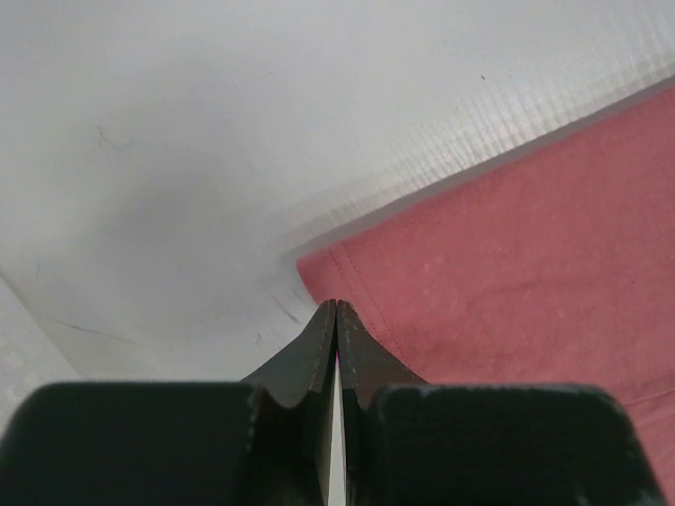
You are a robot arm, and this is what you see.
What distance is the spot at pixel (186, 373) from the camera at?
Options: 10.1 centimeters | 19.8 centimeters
19.8 centimeters
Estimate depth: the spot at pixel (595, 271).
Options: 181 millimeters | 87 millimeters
181 millimeters
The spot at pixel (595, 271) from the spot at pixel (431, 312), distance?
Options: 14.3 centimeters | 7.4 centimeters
7.4 centimeters
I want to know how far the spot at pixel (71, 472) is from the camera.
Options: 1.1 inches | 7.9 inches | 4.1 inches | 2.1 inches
1.1 inches
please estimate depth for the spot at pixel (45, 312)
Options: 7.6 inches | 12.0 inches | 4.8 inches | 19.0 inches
7.6 inches
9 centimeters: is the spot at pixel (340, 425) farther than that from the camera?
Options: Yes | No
No
